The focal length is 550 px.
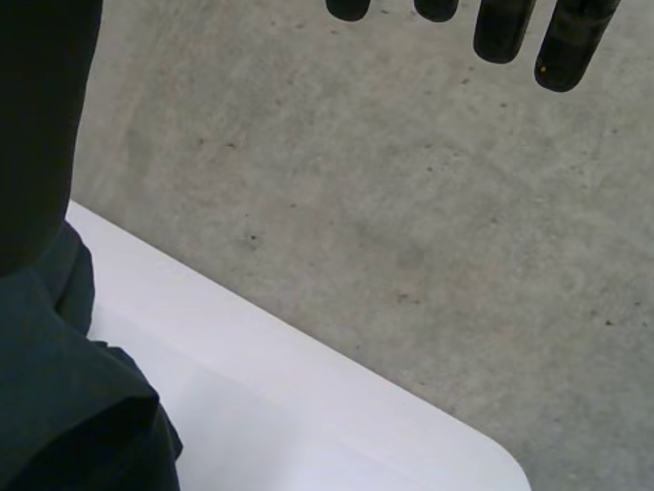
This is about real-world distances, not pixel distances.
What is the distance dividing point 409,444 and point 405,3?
1.603 feet

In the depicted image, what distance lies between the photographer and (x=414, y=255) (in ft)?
2.224

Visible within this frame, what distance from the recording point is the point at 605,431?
0.711 meters

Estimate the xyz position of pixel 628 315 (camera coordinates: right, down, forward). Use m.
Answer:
(0.363, 0.084, 0.663)

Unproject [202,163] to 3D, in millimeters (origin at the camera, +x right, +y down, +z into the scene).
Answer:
(-154, -102, 678)

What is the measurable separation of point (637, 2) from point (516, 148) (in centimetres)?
19.6

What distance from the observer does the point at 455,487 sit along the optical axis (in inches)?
23.16

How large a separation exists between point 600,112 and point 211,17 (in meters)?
0.458

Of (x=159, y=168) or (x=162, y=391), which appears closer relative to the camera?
(x=162, y=391)

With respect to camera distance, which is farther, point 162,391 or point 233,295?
point 233,295

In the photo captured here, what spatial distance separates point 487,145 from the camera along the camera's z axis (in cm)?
63.0

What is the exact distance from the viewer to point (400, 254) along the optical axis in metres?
0.680

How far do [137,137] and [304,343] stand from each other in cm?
33.1

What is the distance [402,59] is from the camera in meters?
0.615

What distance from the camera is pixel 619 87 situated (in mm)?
591

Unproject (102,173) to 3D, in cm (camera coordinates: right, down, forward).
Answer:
(-28.7, -9.2, 69.7)

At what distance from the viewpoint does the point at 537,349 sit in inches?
27.22

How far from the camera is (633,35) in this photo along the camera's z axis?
57.4cm

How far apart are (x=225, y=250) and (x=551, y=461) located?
506 millimetres

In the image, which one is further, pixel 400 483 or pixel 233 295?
pixel 233 295

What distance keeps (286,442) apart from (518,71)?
0.458m
